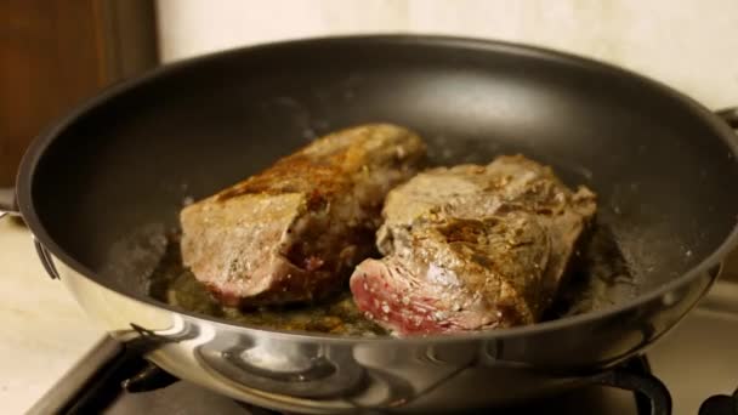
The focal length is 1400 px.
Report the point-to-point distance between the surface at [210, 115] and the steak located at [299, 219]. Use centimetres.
12.0 cm
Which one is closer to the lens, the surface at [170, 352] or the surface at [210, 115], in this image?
the surface at [170, 352]
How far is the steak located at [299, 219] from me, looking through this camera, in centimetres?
55.1 cm
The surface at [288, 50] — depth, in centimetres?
66.5 cm
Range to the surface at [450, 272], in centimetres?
51.1 cm
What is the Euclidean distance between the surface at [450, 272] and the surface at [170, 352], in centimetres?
10.9 cm
